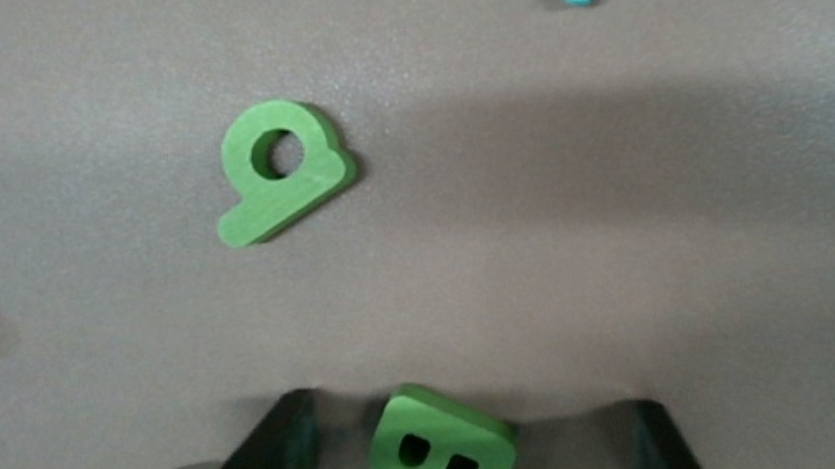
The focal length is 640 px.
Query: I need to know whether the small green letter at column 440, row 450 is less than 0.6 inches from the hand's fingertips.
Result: nope
